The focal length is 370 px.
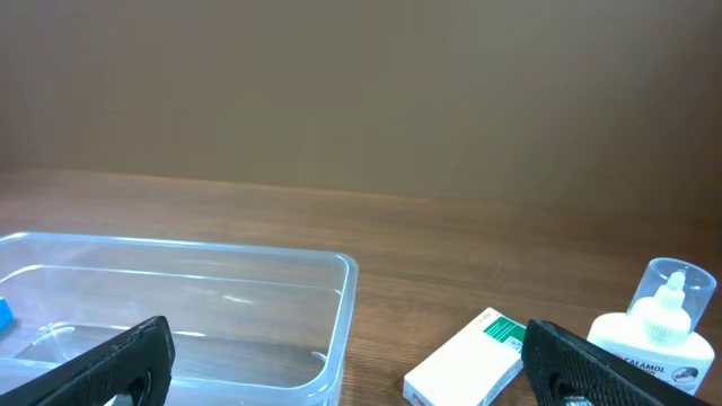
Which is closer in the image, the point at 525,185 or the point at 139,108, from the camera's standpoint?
the point at 525,185

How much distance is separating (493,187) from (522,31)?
0.776 ft

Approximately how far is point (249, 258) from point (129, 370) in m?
0.224

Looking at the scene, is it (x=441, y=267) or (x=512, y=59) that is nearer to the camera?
(x=441, y=267)

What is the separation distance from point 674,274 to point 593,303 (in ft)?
0.695

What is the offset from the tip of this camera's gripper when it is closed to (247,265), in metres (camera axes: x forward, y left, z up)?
(0.205, 0.090, -0.018)

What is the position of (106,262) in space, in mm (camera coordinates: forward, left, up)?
(330, 228, -55)

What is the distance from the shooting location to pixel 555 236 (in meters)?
0.516

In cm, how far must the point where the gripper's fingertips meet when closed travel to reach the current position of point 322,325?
24.7

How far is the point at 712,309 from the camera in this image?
38.1 centimetres

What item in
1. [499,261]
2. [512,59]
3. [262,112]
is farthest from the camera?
[262,112]

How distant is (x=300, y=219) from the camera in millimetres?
559

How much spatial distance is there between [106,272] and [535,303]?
426 millimetres

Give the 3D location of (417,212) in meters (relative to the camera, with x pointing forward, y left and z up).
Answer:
(0.581, -0.096, -0.017)

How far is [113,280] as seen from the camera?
0.339 meters

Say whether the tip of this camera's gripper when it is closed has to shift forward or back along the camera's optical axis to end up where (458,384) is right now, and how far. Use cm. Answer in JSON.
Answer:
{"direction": "forward", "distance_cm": 17.4}

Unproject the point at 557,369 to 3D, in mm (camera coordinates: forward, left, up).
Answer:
(81, -45, -37)

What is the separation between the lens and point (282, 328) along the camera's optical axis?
1.115 feet

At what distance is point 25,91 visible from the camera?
699mm

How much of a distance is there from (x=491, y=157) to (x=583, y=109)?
0.468 ft

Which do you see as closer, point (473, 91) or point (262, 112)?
point (473, 91)

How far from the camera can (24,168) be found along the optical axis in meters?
0.765

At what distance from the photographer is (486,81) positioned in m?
0.535

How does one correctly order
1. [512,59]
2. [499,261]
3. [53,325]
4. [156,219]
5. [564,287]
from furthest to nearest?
[156,219]
[512,59]
[499,261]
[564,287]
[53,325]

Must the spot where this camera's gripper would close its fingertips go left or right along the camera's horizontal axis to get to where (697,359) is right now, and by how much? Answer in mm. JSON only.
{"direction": "right", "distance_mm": 197}

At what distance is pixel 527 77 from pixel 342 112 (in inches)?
11.06

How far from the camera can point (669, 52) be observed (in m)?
0.478
